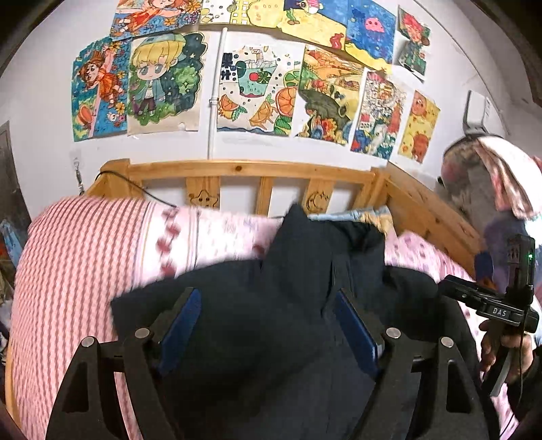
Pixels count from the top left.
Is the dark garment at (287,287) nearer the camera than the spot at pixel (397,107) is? yes
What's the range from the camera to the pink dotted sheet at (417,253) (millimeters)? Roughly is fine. 433
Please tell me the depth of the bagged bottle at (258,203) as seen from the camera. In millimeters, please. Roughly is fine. bagged bottle not found
